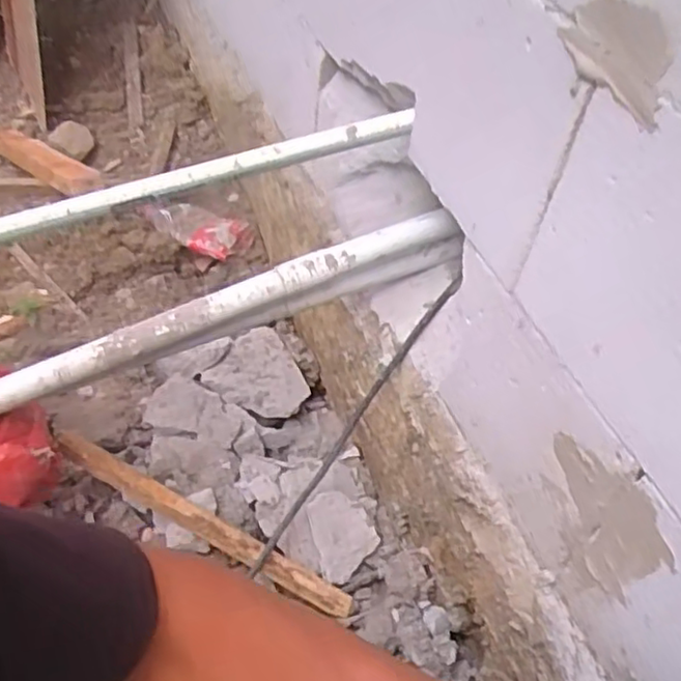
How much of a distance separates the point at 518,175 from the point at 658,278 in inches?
5.96

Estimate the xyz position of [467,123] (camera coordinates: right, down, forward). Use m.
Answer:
(0.104, -0.177, 0.588)

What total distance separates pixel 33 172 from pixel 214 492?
2.547 feet

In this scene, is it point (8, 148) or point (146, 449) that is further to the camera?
point (8, 148)

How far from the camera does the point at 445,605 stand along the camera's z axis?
785 millimetres

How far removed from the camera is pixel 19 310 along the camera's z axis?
1076 mm

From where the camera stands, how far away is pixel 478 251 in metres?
0.607

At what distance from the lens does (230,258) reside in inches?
47.29

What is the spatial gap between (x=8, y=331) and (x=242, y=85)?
0.559 metres

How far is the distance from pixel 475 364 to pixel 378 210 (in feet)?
0.915

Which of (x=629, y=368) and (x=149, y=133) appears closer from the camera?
(x=629, y=368)

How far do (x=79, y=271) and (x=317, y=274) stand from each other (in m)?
0.583

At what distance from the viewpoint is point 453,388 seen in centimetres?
72.0

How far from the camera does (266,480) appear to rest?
0.859 metres

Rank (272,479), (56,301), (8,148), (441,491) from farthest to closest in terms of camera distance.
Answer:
1. (8,148)
2. (56,301)
3. (272,479)
4. (441,491)

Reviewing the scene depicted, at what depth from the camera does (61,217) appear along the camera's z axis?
63.3 cm

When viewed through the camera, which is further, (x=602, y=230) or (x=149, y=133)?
(x=149, y=133)

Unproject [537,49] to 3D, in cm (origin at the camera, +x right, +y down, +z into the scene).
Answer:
(12.9, -19.2, 47.9)

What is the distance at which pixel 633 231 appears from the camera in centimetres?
43.1

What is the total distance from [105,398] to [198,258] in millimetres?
350

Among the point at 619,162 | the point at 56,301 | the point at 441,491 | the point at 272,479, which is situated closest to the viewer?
the point at 619,162

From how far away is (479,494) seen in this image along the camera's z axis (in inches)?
26.44

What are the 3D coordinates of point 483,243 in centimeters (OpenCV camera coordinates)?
(12.0, -8.1, 59.8)
